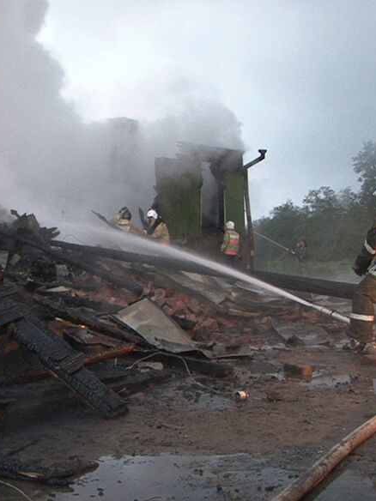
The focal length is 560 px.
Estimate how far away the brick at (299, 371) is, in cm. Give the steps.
Edges: (282, 368), (312, 373)
True size: about 28.1 cm
Apparent size = sqrt((312 - 282)^2 + (373 - 368)^2) = 30 px
Depth = focal length * true size / apparent size = 560 * 28.1 / 30 = 524.5 cm
